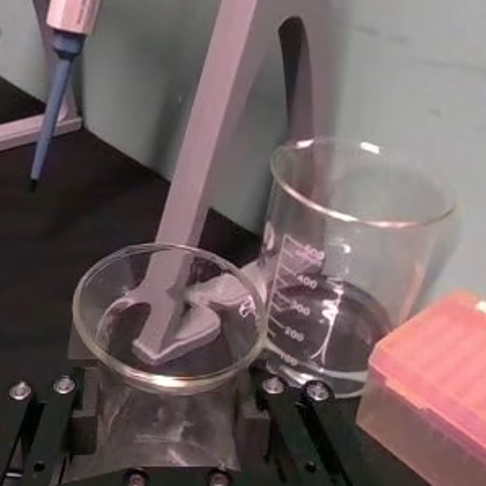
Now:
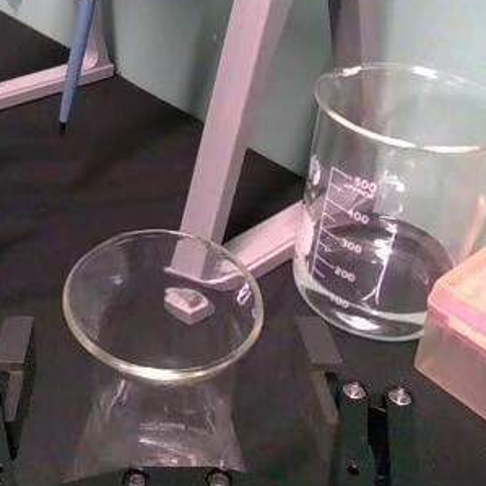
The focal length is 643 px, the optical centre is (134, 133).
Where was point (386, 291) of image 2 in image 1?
[331, 350]
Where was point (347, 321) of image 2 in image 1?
[295, 377]
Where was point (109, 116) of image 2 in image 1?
[76, 169]
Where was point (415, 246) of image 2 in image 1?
[359, 307]
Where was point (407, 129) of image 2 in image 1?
[353, 198]
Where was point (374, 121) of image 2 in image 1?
[324, 190]
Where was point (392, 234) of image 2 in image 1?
[339, 295]
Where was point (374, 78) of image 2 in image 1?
[325, 151]
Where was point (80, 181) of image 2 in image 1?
[47, 234]
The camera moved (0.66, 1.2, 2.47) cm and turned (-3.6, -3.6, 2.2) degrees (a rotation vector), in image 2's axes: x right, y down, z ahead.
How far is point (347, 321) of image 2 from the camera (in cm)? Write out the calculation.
Same point in image 1: (295, 377)
Lens distortion: small
Without the rotation = (295, 377) rotated by (3.6, 3.6, -2.2) degrees = (343, 329)
Shift in y = 329 - 321 = 8 px, too small to triangulate
Estimated depth ≈ 32.7 cm
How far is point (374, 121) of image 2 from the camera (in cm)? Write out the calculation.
Same point in image 1: (324, 190)
Lens distortion: small
Without the rotation = (324, 190) rotated by (3.6, 3.6, -2.2) degrees = (369, 142)
Shift in y = 142 - 121 = 21 px
Pixels from centre = 142 - 133 = 9 px
Depth = (focal length × move down - pixels from centre × move ahead) / shift = (643 × 1.2 - 9 × 2.47) / 21 = (771.6 - 22.23) / 21 = 749.37 / 21 = 35.7 cm
